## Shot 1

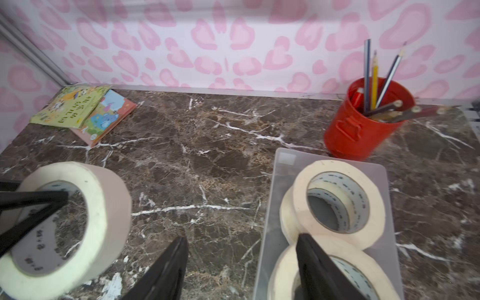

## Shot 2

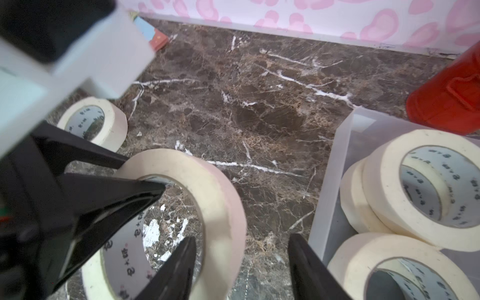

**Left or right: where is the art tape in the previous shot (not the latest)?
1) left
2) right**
2)

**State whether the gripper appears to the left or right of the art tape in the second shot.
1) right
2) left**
2)

